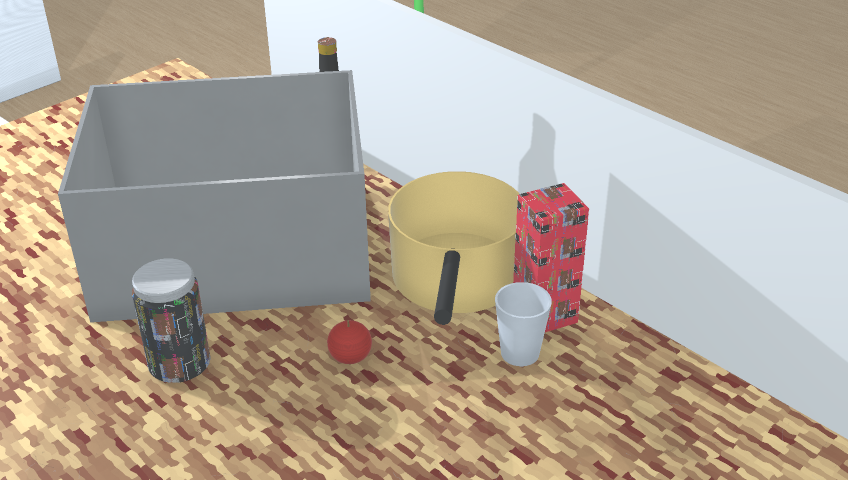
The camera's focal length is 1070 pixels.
Measure the straight-line distance from the box located at [552, 248] to the cup located at [519, 330]. Answer in feet. Leave out the unit.
0.4
Verify: the cup located at [519, 330] has smaller depth from the camera than the pot located at [455, 225].
yes
How far does the camera sit from the jar located at [171, 320]? Answer in feet. Leave out the unit.
4.4
How far is the box located at [552, 248] from where the picture was taken? Answer in feet. Leave out the unit.
4.6
What's the depth to the surface at [748, 402]? Answer in feet. Leave out the unit.
4.5
The surface at [170, 66] or the surface at [773, 223]: which one is nearer the camera?
surface at [773, 223]
What margin of depth does the surface at [58, 247] have over the surface at [158, 279]? Answer in feet. Leave out the unit.
1.0
